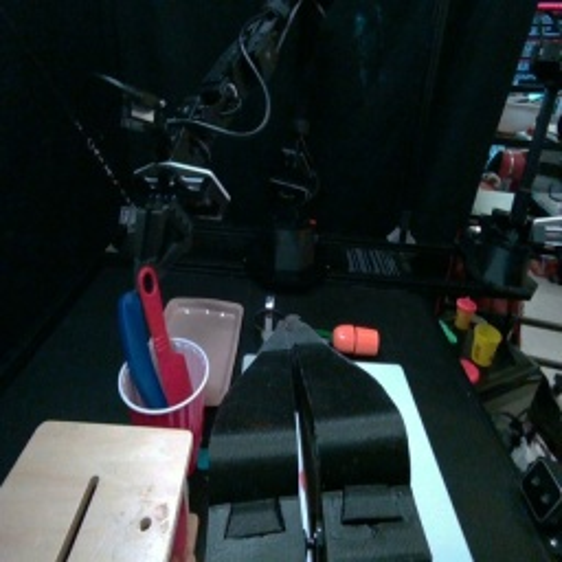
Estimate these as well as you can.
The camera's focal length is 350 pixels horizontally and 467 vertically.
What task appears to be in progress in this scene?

A robot appears to be handling or sorting utensils on a tabletop.

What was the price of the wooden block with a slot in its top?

The photo cannot show that.

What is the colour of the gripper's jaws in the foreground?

The gripper's jaws are black.

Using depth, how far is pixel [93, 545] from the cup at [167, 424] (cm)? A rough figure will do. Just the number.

11

